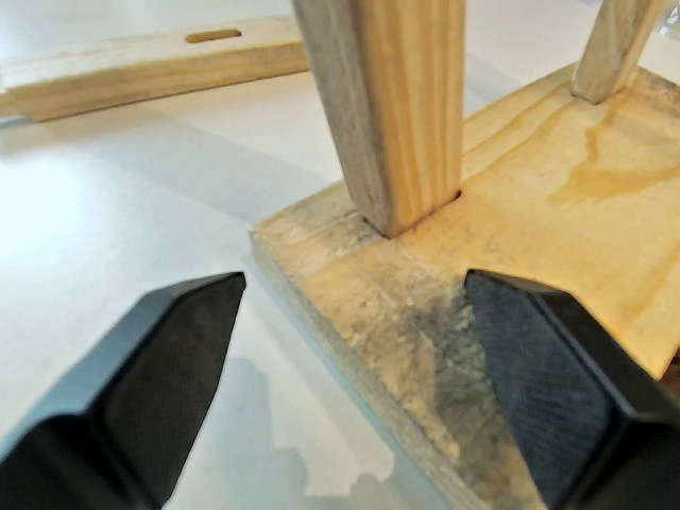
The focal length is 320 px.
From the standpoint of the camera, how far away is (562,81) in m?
0.175

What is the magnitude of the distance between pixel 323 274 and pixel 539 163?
106mm

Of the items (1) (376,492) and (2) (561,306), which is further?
(1) (376,492)

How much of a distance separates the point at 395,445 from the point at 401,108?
9.9 cm

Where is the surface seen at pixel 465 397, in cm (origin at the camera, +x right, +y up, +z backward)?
(3.2, -3.4, -8.6)

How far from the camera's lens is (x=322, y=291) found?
4.05 inches

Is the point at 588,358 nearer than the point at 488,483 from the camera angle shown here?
Yes

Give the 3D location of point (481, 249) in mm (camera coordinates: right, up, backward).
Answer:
(48, 8, -112)

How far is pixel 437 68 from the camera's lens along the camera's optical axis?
0.273 ft

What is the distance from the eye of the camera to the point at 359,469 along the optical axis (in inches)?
3.88

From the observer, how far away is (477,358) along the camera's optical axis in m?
0.091

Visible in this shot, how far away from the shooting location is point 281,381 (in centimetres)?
11.2

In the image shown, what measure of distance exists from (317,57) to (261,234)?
0.189 feet

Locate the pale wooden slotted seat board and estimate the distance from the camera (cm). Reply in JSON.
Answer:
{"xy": [574, 211], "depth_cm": 12.3}

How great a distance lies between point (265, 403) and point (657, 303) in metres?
0.131

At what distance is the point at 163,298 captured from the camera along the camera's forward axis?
0.228 feet

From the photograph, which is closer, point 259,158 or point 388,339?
point 388,339

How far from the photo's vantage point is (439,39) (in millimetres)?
79
